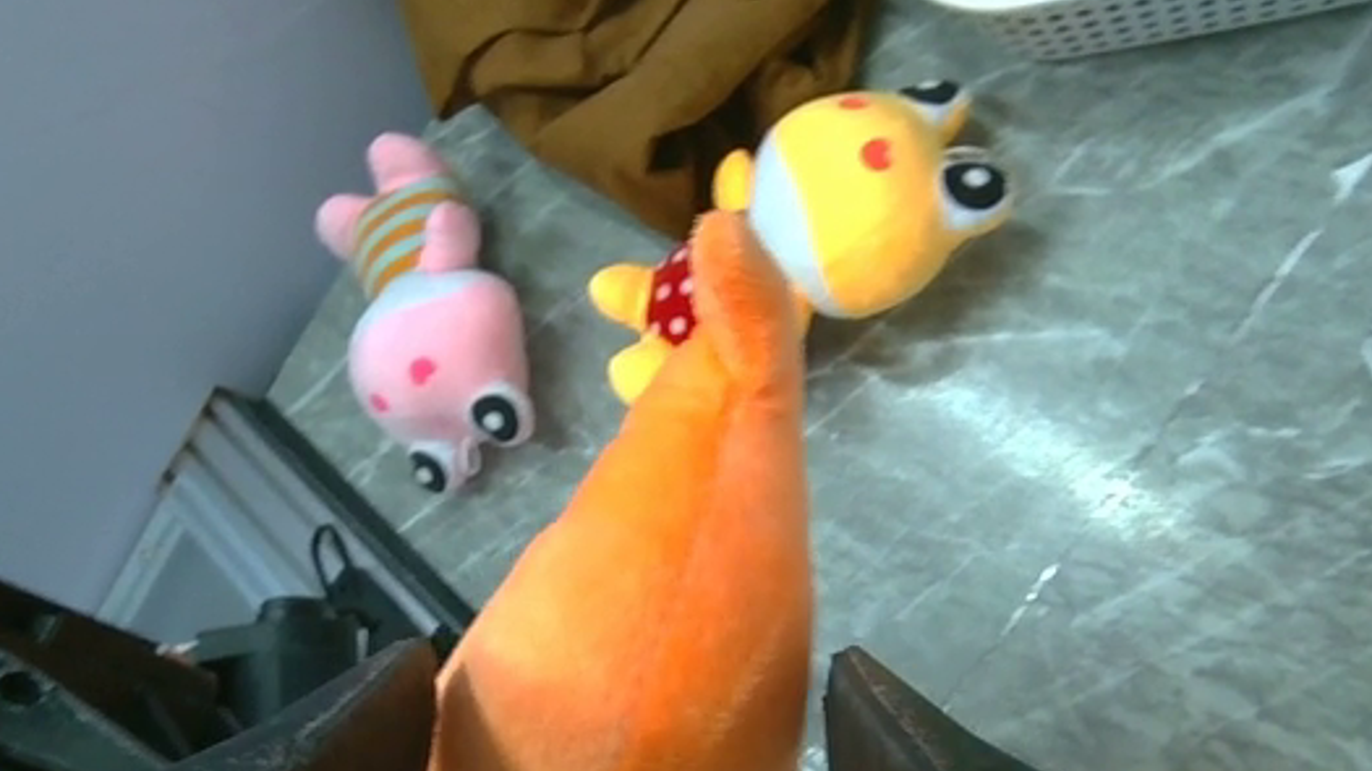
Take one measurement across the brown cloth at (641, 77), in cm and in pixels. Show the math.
Real size: about 24.7 cm
Edge pixels: (424, 77), (853, 77)
Apparent size = 853 - 424 = 429 px
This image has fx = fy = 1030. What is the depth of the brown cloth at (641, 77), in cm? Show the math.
Depth = focal length * real size / apparent size = 1030 * 24.7 / 429 = 59.3 cm
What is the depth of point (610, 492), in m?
0.136
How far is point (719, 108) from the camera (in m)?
0.532
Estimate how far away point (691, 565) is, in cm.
12.9
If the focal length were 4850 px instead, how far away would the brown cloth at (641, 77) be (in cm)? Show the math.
Depth = focal length * real size / apparent size = 4850 * 24.7 / 429 = 279.2 cm
